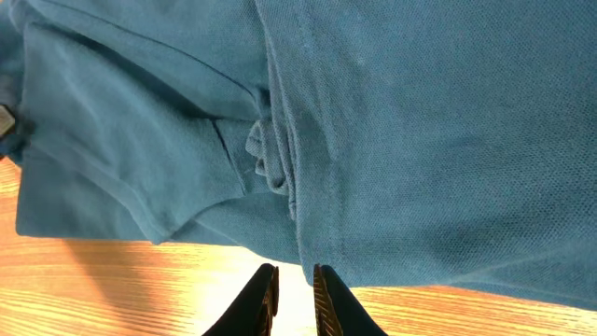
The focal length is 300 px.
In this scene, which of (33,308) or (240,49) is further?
(33,308)

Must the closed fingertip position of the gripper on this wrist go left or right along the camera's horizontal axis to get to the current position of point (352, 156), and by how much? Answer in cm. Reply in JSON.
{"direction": "right", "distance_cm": 3.0}

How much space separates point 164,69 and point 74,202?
0.164 m

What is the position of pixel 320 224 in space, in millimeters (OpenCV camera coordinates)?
(13, 31, 162)

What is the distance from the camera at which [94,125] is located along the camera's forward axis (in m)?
0.237

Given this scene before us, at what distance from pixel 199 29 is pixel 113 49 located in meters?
0.082

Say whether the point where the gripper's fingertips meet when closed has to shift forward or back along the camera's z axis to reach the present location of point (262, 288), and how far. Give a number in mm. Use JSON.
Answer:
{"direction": "back", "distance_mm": 20}

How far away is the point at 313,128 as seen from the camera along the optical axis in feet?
0.523

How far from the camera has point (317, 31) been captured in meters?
0.151

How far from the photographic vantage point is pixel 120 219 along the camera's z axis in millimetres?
254

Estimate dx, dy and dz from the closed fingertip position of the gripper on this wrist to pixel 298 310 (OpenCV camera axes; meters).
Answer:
(0.002, 0.069, 0.124)

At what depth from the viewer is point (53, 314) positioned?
0.344m

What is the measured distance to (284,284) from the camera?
0.220 m

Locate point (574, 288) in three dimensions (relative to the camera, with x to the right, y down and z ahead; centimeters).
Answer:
(12.7, 5.6, 13.7)

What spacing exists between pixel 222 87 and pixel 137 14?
7.7 cm

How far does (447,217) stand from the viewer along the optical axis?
0.143m

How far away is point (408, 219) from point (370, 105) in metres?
0.061

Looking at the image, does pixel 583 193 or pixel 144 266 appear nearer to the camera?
pixel 583 193

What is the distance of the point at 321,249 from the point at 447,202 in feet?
0.222

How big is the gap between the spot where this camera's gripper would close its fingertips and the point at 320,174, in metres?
0.074

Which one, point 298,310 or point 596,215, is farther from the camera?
point 298,310

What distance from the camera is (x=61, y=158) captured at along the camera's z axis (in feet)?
0.865

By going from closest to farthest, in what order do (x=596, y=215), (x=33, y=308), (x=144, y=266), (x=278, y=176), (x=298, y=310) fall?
(x=596, y=215), (x=278, y=176), (x=298, y=310), (x=144, y=266), (x=33, y=308)

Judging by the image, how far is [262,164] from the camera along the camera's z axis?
179 millimetres

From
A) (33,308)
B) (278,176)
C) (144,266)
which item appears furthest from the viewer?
(33,308)

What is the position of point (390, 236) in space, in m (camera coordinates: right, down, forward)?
(0.048, 0.035, 0.154)
